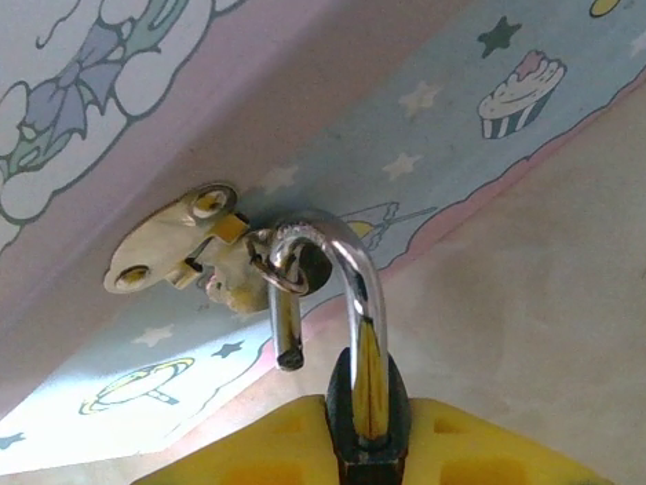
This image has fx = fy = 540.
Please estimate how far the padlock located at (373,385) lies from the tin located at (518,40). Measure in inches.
2.0 inches
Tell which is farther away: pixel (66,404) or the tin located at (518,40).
pixel (66,404)
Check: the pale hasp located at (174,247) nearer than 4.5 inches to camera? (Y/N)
Y
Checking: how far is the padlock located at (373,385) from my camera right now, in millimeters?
76 millimeters
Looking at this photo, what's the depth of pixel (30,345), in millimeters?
79 millimeters
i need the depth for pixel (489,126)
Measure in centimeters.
8.8 centimeters
